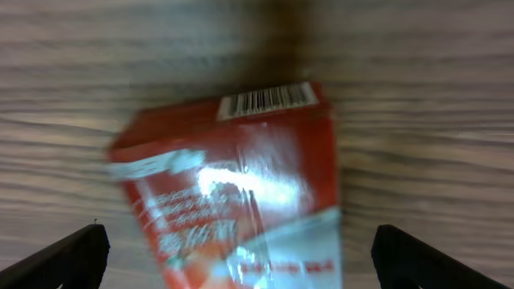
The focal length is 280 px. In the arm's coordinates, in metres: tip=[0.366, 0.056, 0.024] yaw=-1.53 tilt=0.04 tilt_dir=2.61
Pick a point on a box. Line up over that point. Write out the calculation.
Box: at (223, 166)
Spot straight below the gripper: (236, 236)
Error right in the picture ≈ -0.004 m
Error up in the picture ≈ 0.027 m
Picture right, in the arm's axes = (cos(yaw), sin(yaw)) = (cos(-1.53), sin(-1.53)) = (0.041, -0.999)
Picture up, in the arm's axes = (-sin(yaw), cos(yaw)) = (0.999, 0.041)
Move = error right · picture right + error up · picture up = -0.004 · (0.041, -0.999) + 0.027 · (0.999, 0.041) = (0.027, 0.005) m
Goal = tip + move = (0.366, 0.056) + (0.027, 0.005) = (0.393, 0.061) m
Length of the move = √(0.027² + 0.005²) = 0.027 m
Lined up before moving (within 0.02 m)? 0.027 ≥ 0.02, so no
